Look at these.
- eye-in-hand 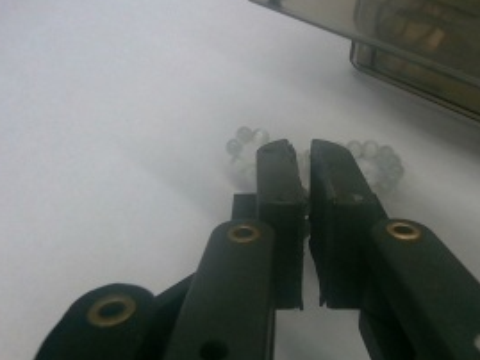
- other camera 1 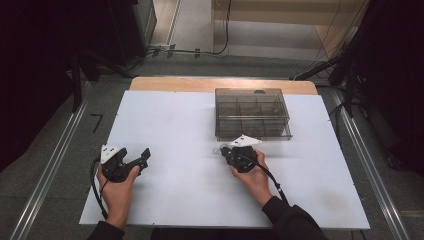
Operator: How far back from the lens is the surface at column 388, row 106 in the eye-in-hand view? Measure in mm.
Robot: 147 millimeters
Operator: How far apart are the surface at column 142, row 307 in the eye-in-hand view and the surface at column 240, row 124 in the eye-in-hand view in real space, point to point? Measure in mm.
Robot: 101 millimeters
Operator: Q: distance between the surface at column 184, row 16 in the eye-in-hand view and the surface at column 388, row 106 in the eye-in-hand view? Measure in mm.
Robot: 108 millimeters
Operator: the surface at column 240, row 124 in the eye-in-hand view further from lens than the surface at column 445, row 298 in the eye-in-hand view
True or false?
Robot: true
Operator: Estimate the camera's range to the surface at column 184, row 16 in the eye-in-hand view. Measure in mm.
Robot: 191 millimeters
